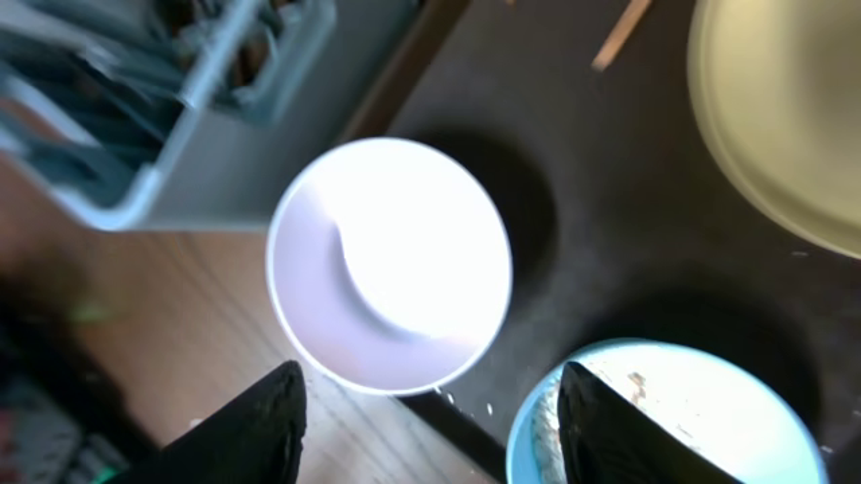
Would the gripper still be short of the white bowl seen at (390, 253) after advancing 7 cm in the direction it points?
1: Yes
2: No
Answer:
1: Yes
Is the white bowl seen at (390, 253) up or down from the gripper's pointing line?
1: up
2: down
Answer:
2: down
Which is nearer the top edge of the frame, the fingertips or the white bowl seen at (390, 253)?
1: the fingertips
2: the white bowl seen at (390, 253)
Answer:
2: the white bowl seen at (390, 253)
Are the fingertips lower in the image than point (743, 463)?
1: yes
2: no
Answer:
2: no
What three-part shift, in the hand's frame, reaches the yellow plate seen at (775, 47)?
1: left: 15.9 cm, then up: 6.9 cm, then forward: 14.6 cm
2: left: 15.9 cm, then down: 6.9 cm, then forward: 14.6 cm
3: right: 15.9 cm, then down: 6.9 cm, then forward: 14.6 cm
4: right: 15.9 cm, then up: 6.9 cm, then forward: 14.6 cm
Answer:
4: right: 15.9 cm, then up: 6.9 cm, then forward: 14.6 cm
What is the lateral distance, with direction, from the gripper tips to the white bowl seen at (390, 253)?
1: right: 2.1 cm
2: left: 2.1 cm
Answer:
2: left: 2.1 cm
